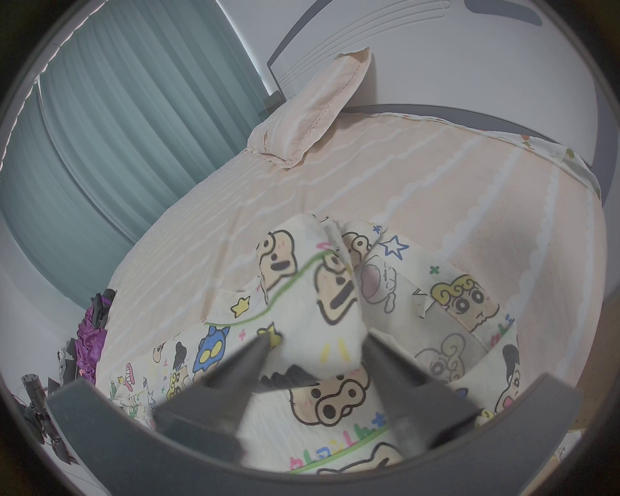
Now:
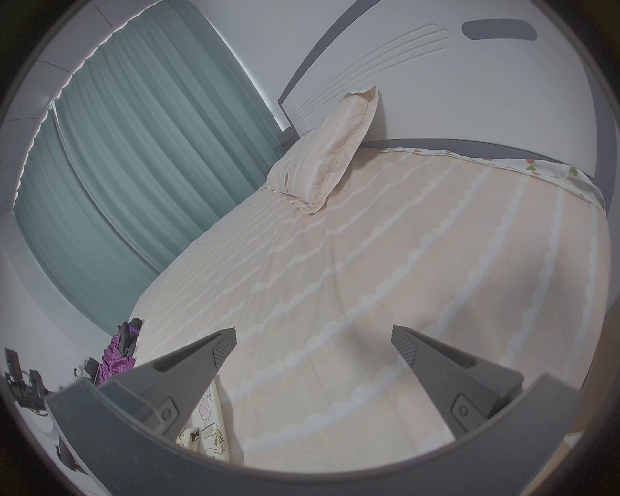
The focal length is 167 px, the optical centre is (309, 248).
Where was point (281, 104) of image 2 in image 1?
[270, 66]
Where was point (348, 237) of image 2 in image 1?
[323, 186]
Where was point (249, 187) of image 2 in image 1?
[230, 153]
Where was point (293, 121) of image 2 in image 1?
[281, 84]
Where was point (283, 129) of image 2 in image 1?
[270, 93]
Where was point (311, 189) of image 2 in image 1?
[289, 144]
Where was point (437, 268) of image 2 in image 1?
[420, 216]
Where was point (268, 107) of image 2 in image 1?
[257, 70]
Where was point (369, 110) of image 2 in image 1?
[360, 70]
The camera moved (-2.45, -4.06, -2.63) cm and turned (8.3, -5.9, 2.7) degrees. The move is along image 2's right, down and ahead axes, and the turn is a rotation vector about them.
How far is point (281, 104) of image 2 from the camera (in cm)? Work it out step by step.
Same point in image 1: (270, 66)
Lens distortion: too large to triangulate
Estimated depth ~ 91.3 cm
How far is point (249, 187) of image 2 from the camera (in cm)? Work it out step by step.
Same point in image 1: (230, 153)
Lens distortion: too large to triangulate
Estimated depth ~ 140.2 cm
